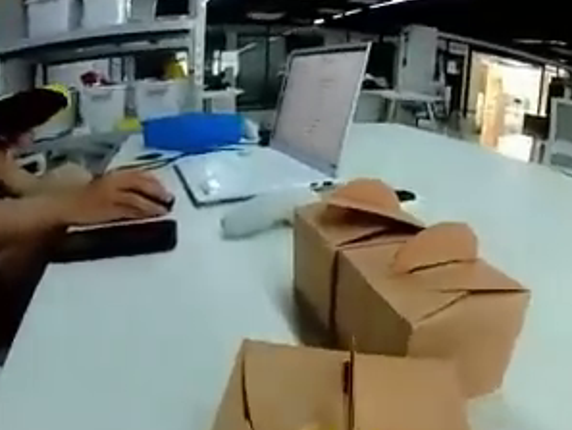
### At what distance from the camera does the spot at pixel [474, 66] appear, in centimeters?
About 519.5 centimeters.

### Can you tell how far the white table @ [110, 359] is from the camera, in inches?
I'd estimate 11.2 inches.

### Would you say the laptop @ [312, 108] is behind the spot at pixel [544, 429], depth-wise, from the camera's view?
Yep

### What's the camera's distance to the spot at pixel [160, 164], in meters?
Around 0.893 meters.

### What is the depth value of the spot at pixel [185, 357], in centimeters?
Estimated at 29.1 centimeters.

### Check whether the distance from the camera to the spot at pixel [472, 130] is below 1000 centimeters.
Yep

